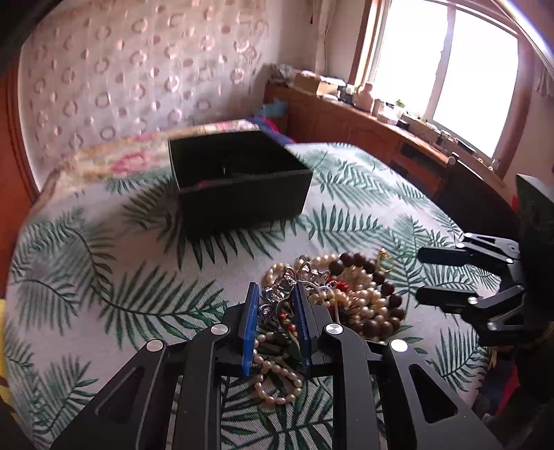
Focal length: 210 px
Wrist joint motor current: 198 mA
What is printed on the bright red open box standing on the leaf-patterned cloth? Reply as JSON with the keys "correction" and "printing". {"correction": "The open box on the leaf-patterned cloth is black, not red.", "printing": "No printing is visible on it."}
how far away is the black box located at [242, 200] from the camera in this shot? 18.3 cm, roughly.
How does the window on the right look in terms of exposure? Very bright and overexposed.
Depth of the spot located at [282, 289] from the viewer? 13.2 cm or so.
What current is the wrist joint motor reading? 198 mA
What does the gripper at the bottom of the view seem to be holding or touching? Its fingertips are at a pile of beaded jewellery, and they seem to be gripping a silvery, wiry piece of it.
